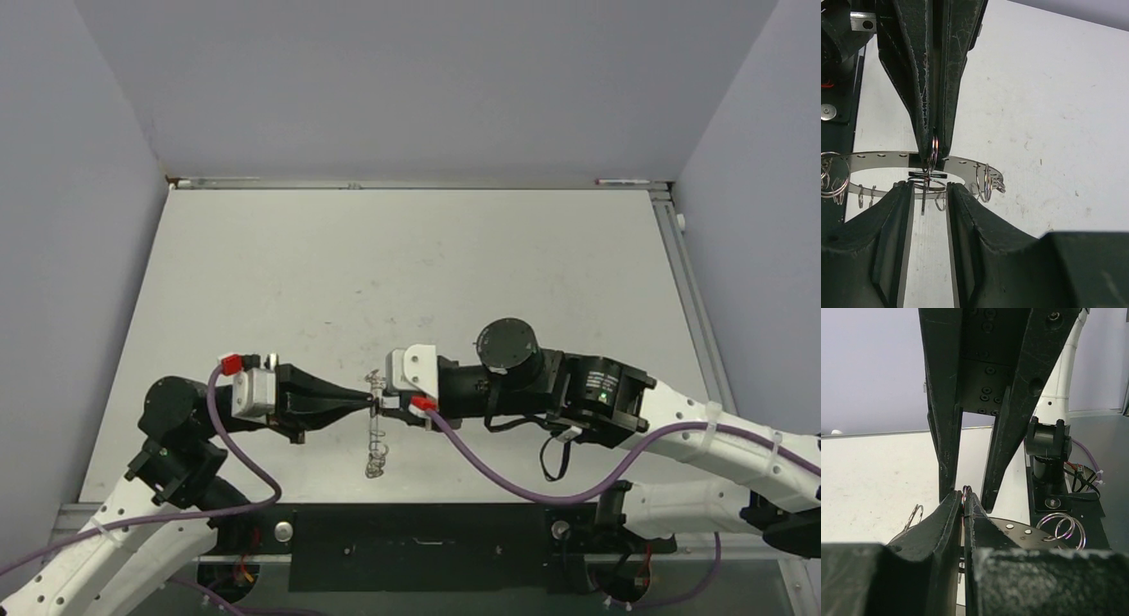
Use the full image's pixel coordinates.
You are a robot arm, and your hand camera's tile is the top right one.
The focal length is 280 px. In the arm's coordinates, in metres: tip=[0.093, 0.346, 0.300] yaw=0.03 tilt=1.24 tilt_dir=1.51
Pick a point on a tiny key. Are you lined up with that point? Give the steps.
Tiny key: pixel (926, 176)
Going straight down, the gripper lands at: (929, 187)
Offset right in the image ≈ -0.005 m
Offset up in the image ≈ 0.003 m
Image right, in the arm's axes = (cos(yaw), sin(yaw)) = (cos(0.03), sin(0.03)) = (1.000, 0.030)
Image up, in the arm's axes = (-sin(yaw), cos(yaw)) = (-0.030, 1.000)
Move = offset right × image right + offset up × image up = -0.005 × (1.000, 0.030) + 0.003 × (-0.030, 1.000) = (-0.005, 0.003) m
Goal = tip + move = (0.093, 0.346) + (-0.005, 0.003) = (0.088, 0.349) m
Length of the move = √((-0.005)² + 0.003²) = 0.006 m
Lined up (within 0.02 m)? 0.006 < 0.02, so yes
